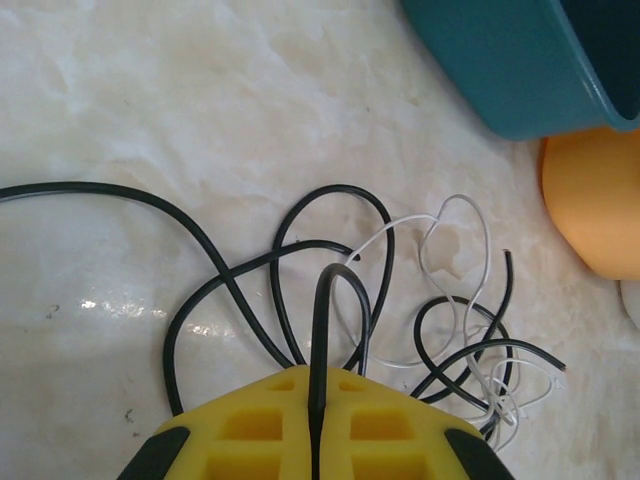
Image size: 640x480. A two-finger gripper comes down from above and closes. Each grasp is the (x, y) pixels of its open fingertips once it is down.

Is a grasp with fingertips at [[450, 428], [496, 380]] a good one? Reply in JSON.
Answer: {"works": true}

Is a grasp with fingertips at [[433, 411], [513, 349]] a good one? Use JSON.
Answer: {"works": false, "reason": "finger_hits_object"}

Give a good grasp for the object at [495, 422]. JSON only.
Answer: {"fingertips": [[470, 456], [485, 302]]}

